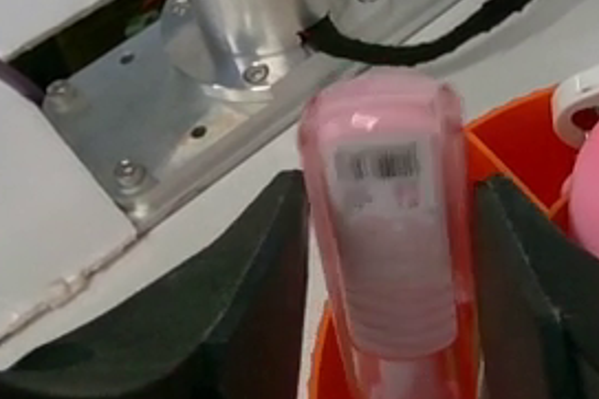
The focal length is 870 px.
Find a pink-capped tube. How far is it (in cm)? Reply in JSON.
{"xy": [382, 133], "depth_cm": 12.8}
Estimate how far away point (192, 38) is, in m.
0.37
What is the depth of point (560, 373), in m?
0.08
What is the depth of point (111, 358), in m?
0.07
